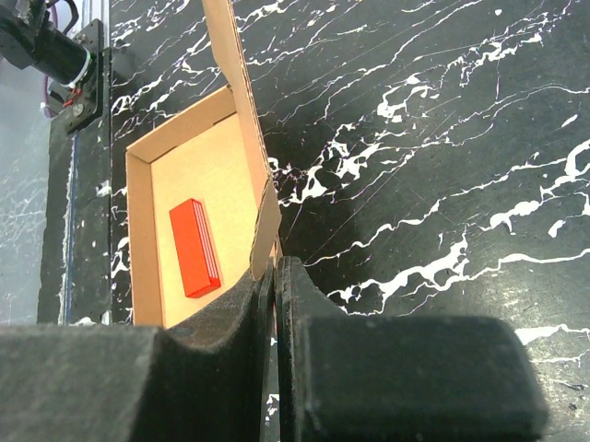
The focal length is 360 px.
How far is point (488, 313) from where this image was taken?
0.211 metres

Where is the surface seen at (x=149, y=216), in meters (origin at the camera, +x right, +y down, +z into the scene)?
(-0.143, -0.007, 0.355)

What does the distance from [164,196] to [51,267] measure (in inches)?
7.74

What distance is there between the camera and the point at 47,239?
45.7cm

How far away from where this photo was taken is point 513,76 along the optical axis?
0.243 metres

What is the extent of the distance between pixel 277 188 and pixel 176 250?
10.5 centimetres

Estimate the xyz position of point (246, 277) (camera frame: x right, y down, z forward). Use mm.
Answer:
(-16, 17, 119)

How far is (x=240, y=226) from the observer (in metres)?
0.310

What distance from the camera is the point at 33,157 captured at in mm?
541

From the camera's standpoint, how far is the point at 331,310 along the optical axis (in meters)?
0.090

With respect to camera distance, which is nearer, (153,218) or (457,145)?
(457,145)

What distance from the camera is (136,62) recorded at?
1.567 ft

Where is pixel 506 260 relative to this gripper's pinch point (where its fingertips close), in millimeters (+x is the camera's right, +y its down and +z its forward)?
(134, 5, 65)

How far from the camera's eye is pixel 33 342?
1.31 inches

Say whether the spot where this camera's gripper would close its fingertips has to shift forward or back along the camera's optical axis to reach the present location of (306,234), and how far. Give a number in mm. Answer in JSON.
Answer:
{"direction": "forward", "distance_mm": 134}

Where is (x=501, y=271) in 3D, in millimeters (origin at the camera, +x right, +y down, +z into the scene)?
(123, 28, 214)

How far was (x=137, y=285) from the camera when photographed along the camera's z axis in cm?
31.6

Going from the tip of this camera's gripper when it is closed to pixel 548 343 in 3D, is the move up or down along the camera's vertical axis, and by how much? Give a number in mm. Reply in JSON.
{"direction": "down", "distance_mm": 48}

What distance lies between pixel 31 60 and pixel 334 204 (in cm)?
45.6

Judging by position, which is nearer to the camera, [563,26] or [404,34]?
[563,26]

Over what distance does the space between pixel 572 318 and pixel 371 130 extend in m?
0.177

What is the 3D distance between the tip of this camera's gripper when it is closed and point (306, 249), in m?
0.131

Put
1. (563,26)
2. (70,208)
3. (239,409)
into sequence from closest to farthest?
1. (239,409)
2. (563,26)
3. (70,208)

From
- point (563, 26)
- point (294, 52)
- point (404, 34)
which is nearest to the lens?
point (563, 26)

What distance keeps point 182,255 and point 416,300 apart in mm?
196

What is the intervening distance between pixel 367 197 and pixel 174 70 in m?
0.304
